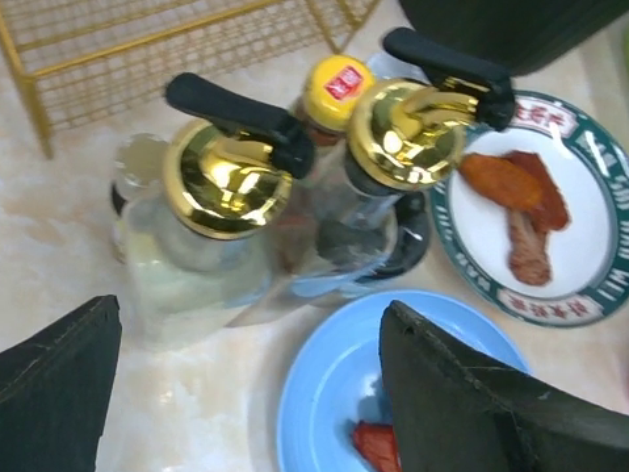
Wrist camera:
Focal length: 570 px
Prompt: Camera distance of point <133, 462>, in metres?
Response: 0.357 metres

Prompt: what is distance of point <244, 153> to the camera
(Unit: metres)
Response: 0.136 metres

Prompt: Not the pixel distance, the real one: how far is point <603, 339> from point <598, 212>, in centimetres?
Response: 10.7 centimetres

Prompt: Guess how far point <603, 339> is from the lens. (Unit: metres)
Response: 0.489 metres

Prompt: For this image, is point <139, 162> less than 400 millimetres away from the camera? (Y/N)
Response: Y

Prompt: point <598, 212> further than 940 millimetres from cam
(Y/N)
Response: N

